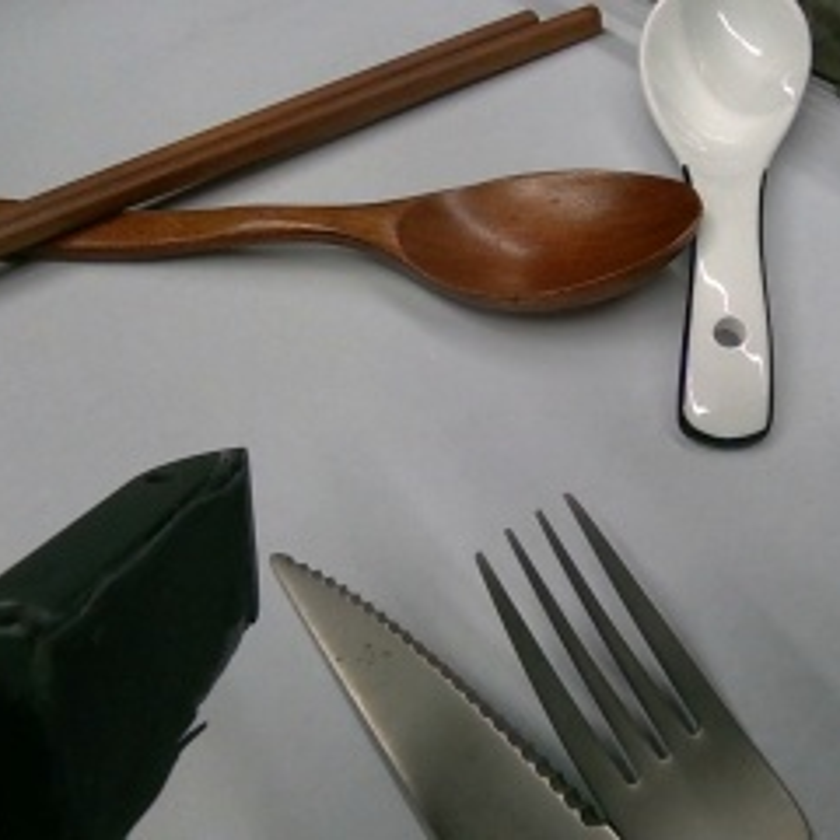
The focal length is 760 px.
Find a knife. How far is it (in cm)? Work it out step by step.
Location: (484, 792)
Edges: (387, 755), (461, 681)
Size in the image = √((461 − 387)² + (755 − 681)²) = 105 px
Actual size ≈ 1.5 cm
Depth = focal length × actual size / size in the image = 760 × 1.5 / 105 = 10.9 cm
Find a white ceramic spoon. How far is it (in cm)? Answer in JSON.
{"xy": [726, 47], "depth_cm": 19.3}
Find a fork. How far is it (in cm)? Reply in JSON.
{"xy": [680, 778], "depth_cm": 10.8}
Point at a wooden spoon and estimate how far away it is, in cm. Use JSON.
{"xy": [547, 239], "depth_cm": 15.8}
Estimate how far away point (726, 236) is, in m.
0.159
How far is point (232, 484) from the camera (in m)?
0.076
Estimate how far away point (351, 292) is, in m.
0.172
